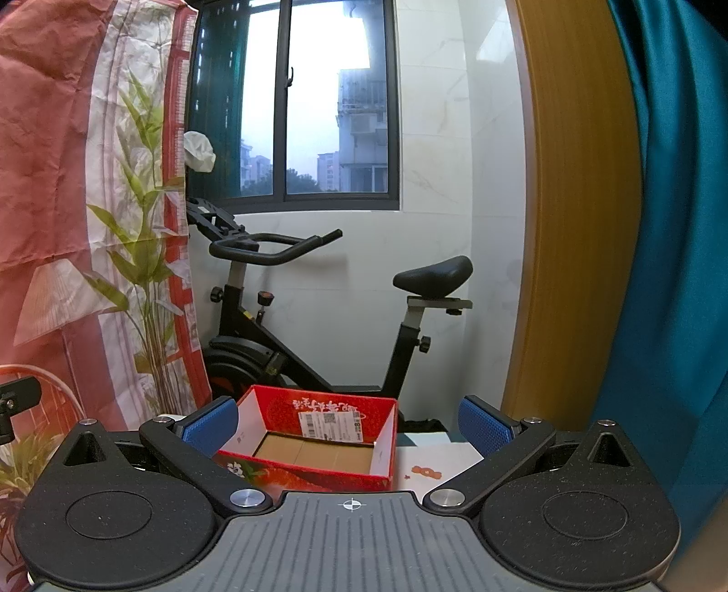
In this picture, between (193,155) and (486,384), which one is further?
(193,155)

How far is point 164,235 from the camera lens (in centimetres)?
78.9

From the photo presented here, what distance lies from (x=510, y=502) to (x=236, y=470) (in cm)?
52.8

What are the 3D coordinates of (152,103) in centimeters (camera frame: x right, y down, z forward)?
(-50.2, -54.8, 62.8)

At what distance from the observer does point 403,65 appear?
1.042 m

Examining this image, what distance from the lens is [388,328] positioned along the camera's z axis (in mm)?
1352

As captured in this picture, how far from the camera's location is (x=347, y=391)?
113.9cm

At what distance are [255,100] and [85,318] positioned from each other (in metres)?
1.297

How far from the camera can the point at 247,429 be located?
643 millimetres

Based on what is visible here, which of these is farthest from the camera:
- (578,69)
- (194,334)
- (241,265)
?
(241,265)

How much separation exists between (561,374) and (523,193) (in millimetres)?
442

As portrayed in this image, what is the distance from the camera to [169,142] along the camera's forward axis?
0.738m

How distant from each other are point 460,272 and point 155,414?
0.910m

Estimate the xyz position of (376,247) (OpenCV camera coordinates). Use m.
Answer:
(0.106, -0.271, 1.274)

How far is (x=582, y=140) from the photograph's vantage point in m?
0.535

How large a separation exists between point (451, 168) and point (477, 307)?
530 mm

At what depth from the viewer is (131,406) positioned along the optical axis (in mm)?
673

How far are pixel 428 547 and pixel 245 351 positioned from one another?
3.697 feet

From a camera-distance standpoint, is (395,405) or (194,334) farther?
(194,334)

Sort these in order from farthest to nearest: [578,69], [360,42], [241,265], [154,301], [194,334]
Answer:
1. [360,42]
2. [241,265]
3. [194,334]
4. [154,301]
5. [578,69]

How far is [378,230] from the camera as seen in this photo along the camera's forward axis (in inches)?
49.41

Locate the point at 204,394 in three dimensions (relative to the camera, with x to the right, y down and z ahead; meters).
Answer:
(-0.461, 0.240, 0.998)

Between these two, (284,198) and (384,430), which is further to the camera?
(284,198)
